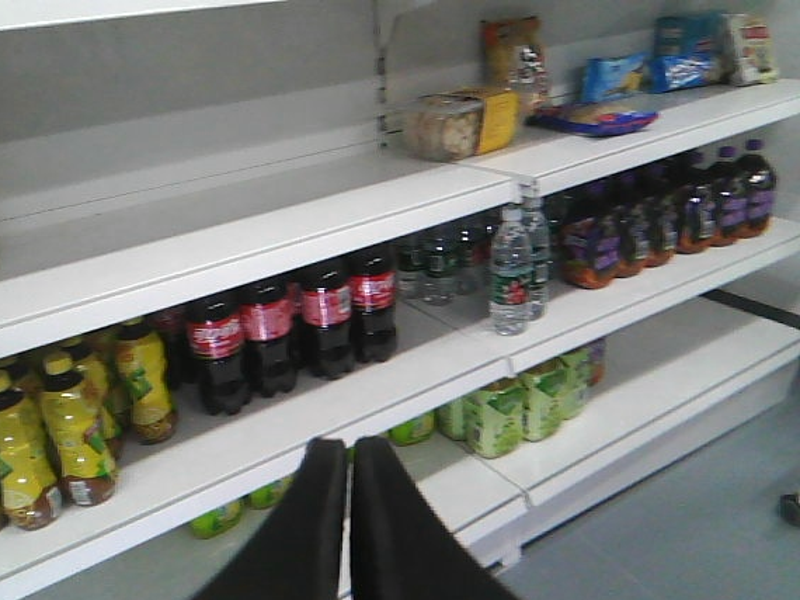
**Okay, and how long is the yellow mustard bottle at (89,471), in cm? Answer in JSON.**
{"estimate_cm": 20.1}

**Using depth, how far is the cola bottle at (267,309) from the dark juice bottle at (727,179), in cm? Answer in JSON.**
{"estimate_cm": 100.5}

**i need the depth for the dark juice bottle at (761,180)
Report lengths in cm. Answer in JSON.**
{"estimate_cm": 142.7}

